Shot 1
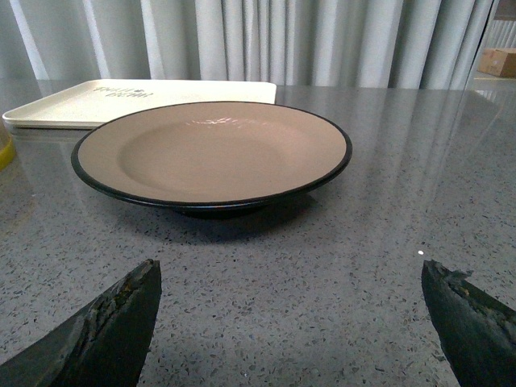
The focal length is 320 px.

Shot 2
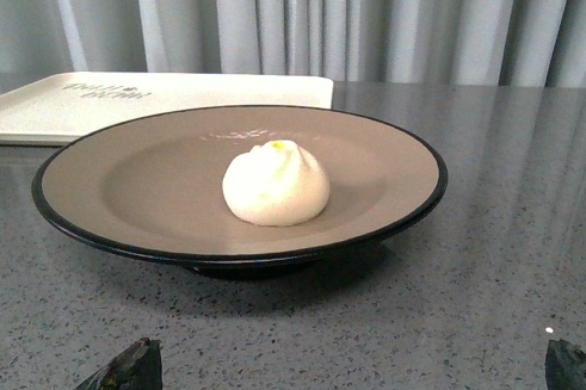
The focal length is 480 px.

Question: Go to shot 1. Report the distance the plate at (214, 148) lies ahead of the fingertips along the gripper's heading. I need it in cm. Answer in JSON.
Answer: {"value_cm": 22.9}

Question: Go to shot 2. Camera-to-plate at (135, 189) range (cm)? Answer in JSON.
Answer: {"value_cm": 28.0}

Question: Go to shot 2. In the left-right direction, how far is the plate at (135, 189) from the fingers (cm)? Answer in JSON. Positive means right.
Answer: {"right_cm": -10.8}

